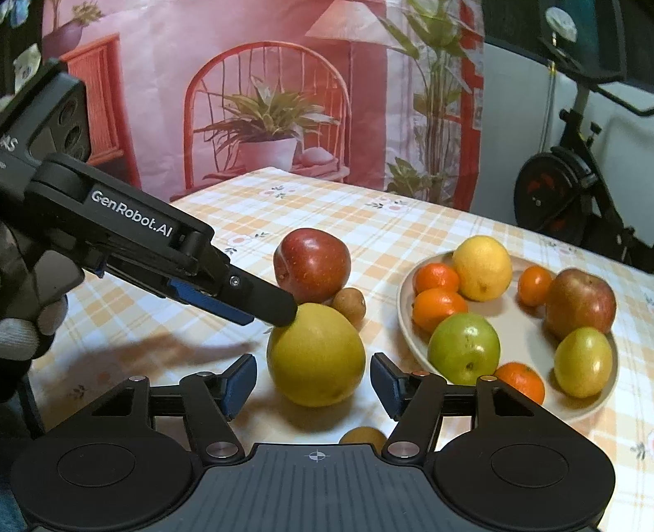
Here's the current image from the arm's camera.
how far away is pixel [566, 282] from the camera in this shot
0.18 m
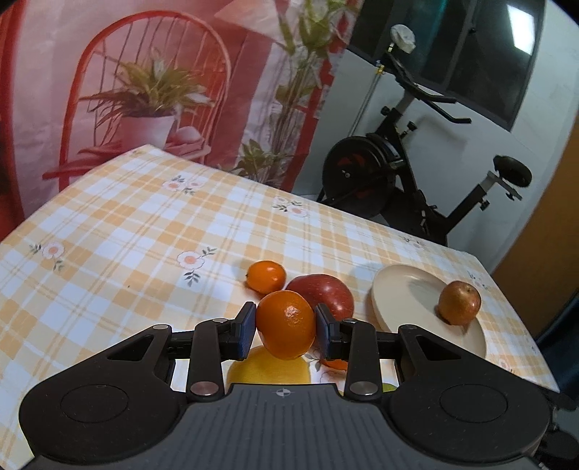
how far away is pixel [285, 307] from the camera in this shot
0.14 m
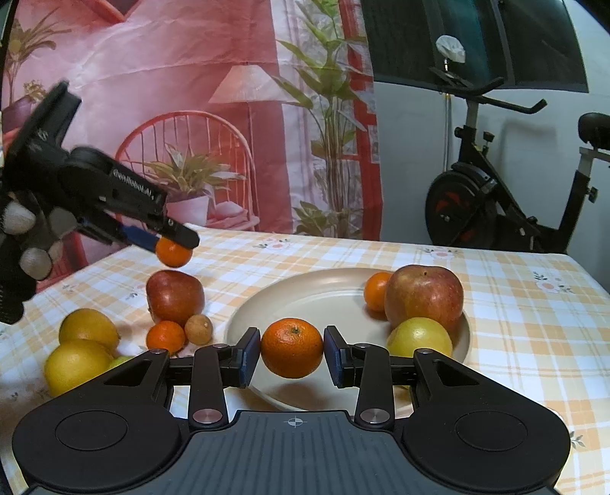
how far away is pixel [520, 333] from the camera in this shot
0.19 m
